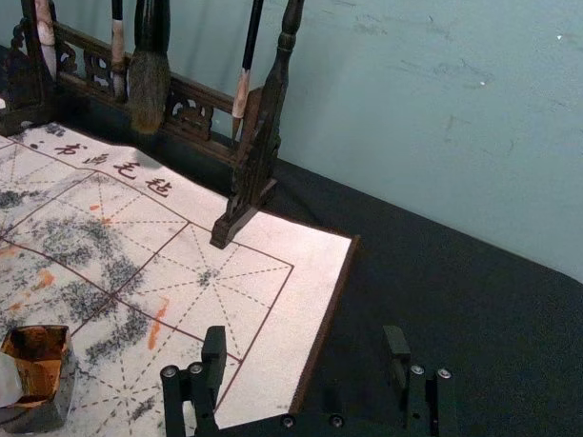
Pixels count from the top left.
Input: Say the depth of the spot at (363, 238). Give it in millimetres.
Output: 367 millimetres
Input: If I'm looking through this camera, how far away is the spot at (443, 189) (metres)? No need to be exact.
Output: 0.41 metres
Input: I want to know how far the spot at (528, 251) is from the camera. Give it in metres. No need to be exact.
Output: 0.41 metres
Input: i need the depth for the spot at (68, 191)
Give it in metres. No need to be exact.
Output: 0.31 metres
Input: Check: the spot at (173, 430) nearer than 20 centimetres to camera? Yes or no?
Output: yes
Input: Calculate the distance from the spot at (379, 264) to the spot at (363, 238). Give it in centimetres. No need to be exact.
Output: 3 centimetres
